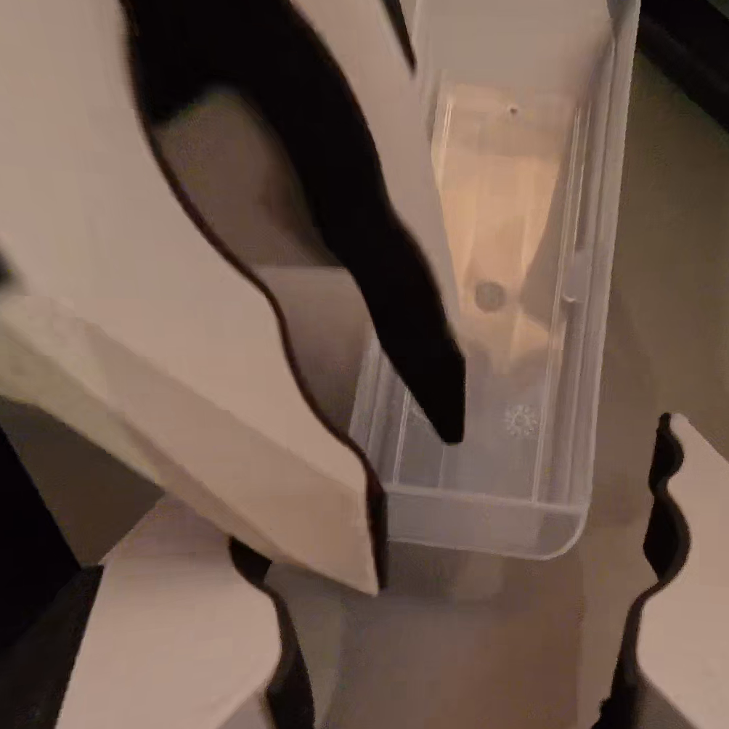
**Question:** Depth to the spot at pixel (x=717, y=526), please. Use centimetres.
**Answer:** Looking through the camera, the spot at pixel (x=717, y=526) is about 8.3 centimetres away.

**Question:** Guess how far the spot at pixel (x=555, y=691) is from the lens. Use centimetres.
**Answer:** The distance from the camera to the spot at pixel (x=555, y=691) is 14.2 centimetres.

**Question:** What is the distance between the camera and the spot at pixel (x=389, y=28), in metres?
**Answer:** The depth of the spot at pixel (x=389, y=28) is 0.102 metres.

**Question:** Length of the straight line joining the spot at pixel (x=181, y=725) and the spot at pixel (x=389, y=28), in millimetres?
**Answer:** In the real scene, the spot at pixel (x=181, y=725) and the spot at pixel (x=389, y=28) are separated by 102 millimetres, point to point.

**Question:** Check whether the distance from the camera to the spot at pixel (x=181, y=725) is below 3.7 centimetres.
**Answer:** no

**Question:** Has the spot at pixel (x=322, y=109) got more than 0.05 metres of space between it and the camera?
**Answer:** yes

